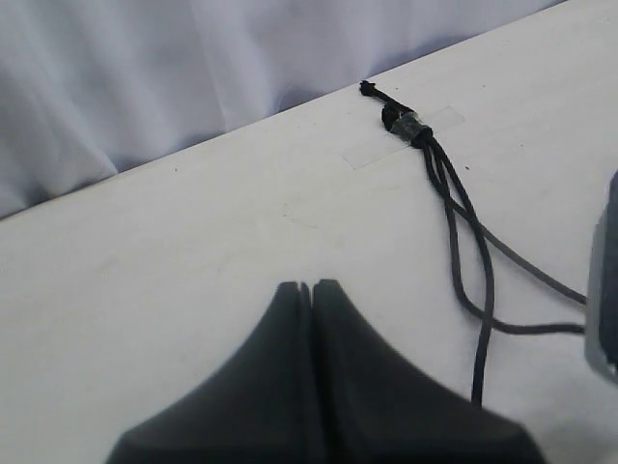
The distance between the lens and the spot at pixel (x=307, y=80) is 59 centimetres.
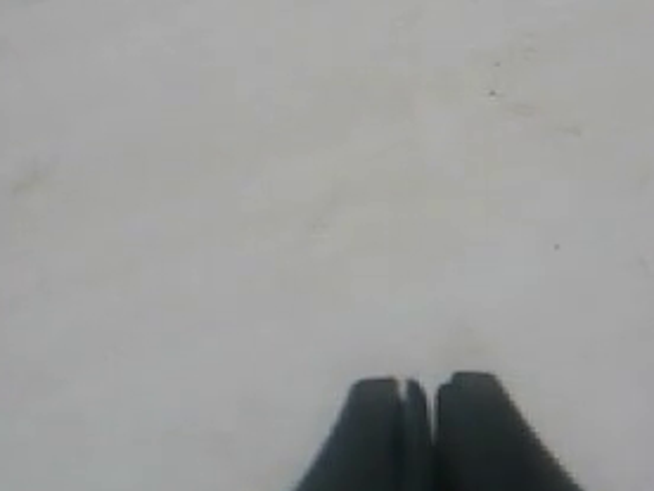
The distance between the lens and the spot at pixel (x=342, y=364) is 38 centimetres.
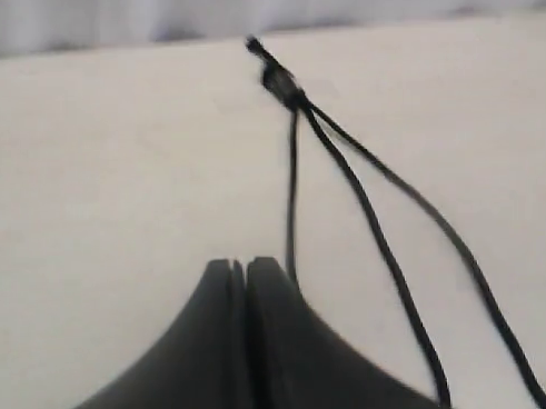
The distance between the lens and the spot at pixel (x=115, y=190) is 46 centimetres.
